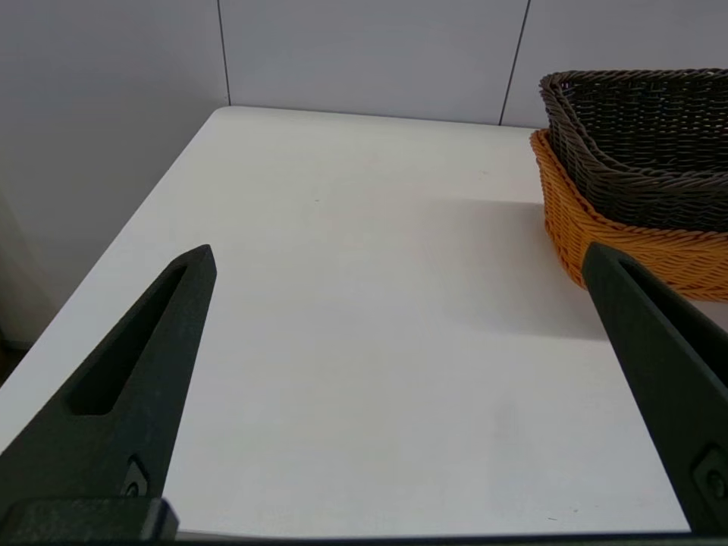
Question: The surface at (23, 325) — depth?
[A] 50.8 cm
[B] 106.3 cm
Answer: B

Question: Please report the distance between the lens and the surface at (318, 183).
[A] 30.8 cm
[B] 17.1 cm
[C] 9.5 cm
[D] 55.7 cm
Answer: D

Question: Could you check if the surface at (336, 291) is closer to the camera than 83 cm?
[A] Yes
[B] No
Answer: A

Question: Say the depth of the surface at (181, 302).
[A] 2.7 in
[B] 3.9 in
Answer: B

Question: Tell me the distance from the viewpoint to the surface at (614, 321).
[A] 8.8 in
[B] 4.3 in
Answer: B

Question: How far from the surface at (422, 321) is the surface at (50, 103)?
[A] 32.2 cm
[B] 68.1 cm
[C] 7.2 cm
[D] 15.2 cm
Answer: B

